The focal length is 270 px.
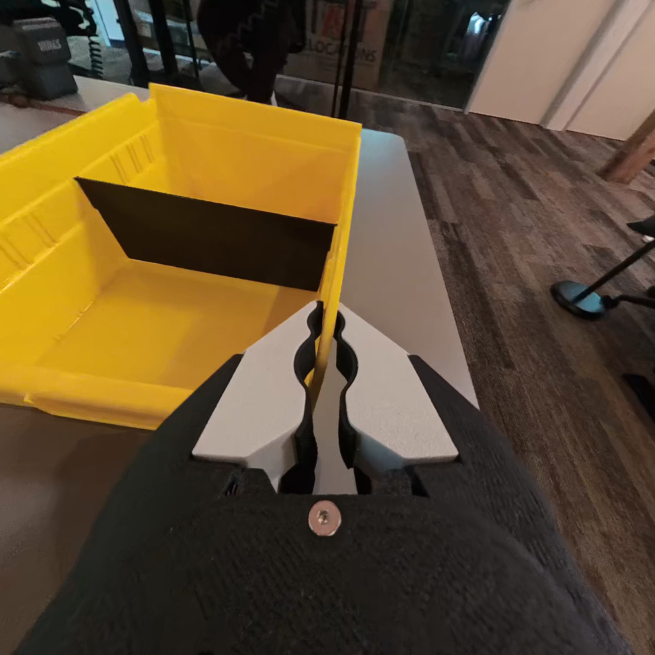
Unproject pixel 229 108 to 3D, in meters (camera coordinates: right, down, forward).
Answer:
(-0.093, -0.208, 0.260)

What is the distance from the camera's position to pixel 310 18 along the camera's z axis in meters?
2.76

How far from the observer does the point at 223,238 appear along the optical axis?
0.22 m

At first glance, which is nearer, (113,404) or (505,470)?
(505,470)

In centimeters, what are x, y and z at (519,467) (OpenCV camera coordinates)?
(4.3, 3.2, 6.2)

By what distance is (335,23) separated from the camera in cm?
277.5

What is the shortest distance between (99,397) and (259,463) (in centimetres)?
11.4

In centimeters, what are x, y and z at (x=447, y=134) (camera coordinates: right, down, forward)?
(116.9, -187.9, 267.2)

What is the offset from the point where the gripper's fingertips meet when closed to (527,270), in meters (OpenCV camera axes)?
(1.091, -0.300, 1.345)

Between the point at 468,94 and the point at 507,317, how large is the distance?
331.1 centimetres

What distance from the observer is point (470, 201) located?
189.8 centimetres

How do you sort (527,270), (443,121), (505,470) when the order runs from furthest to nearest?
(443,121), (527,270), (505,470)

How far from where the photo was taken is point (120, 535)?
0.05 m

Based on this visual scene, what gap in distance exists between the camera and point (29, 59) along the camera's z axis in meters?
0.41

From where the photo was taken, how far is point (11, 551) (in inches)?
5.47

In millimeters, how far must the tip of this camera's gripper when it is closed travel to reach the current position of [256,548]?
119

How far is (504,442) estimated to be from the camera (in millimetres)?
67

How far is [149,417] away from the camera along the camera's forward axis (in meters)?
0.14

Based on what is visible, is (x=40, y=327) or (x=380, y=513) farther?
(x=40, y=327)

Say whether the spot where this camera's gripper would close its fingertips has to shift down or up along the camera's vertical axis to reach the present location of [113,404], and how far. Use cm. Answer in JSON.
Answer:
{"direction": "down", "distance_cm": 5.0}

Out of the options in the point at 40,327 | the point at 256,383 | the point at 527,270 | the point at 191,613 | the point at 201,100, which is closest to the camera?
the point at 191,613

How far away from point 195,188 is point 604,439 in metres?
1.39

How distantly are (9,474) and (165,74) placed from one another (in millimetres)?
2383

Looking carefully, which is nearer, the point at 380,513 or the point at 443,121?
the point at 380,513

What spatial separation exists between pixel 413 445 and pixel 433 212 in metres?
1.94

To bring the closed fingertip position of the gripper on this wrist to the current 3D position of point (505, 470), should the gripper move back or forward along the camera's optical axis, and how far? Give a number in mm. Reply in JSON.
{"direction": "back", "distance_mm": 92}

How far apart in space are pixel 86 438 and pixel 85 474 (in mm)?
22
